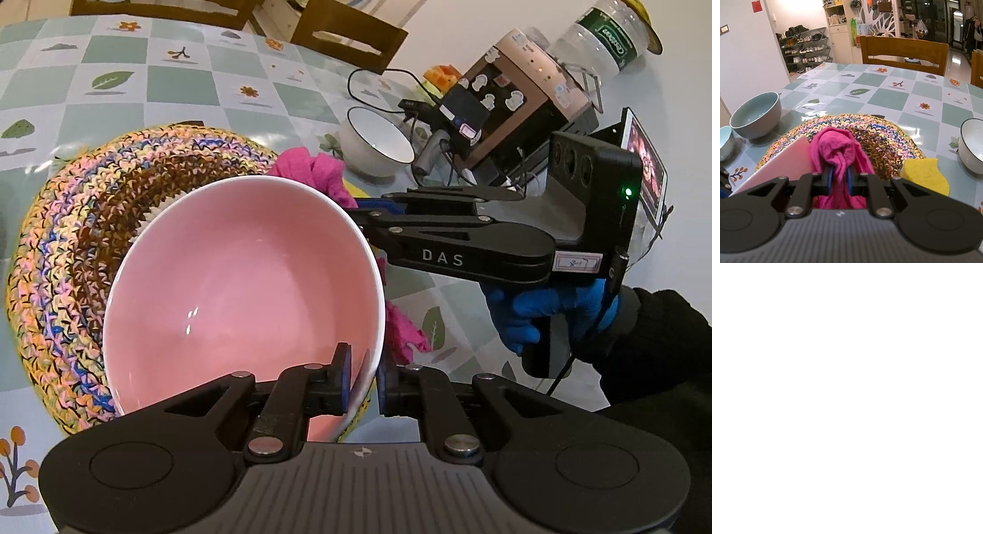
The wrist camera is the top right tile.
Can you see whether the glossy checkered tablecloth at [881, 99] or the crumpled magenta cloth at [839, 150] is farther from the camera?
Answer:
The glossy checkered tablecloth is deeper.
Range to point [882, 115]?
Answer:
The camera is 36.0 centimeters from point [882, 115].
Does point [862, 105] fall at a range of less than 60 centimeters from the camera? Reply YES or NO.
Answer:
YES
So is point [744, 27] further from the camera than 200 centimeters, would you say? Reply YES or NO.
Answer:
NO
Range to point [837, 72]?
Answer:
Point [837, 72] sits about 59.6 centimeters away.
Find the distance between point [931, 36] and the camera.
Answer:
Close to 331.5 centimeters.
